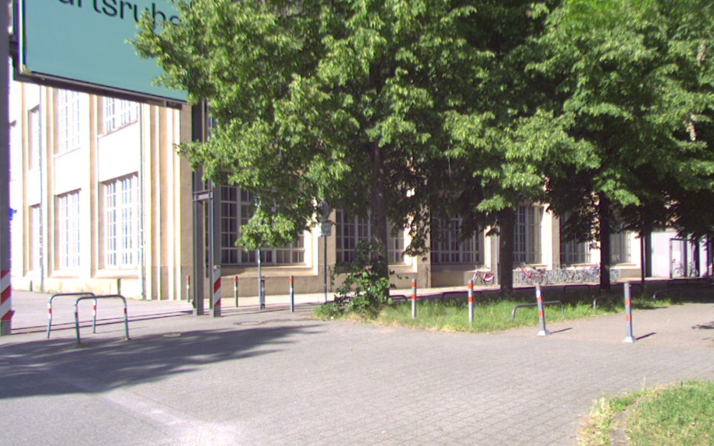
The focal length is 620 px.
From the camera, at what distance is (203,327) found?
14119 mm

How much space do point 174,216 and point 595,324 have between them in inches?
587

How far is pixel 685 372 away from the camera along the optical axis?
6.86m

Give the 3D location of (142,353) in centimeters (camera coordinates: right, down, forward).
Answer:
(-361, 216, 1056)

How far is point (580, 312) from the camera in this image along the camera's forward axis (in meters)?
14.9

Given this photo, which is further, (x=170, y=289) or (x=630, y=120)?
(x=170, y=289)

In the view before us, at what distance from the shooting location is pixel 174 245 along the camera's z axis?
71.9 feet

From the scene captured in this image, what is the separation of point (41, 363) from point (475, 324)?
740 centimetres

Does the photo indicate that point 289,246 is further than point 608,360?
Yes

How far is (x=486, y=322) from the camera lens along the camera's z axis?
1282cm

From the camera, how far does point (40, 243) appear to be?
3120 cm

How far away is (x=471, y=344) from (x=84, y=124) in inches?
881

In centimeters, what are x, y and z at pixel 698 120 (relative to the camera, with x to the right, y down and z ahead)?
(681, -199, 1211)

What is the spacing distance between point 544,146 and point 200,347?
7339 millimetres

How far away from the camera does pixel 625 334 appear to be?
34.9ft

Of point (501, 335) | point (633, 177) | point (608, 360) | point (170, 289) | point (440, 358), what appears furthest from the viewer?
point (170, 289)

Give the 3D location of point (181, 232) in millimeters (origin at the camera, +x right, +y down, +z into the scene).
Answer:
(-6053, 337, 21845)

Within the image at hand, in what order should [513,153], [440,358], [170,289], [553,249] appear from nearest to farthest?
1. [440,358]
2. [513,153]
3. [170,289]
4. [553,249]

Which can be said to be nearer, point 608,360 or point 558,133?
point 608,360

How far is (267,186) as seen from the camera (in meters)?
12.0

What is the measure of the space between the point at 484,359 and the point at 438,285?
22889mm

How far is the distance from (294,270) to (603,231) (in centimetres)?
1212

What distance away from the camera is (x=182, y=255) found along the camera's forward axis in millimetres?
21809
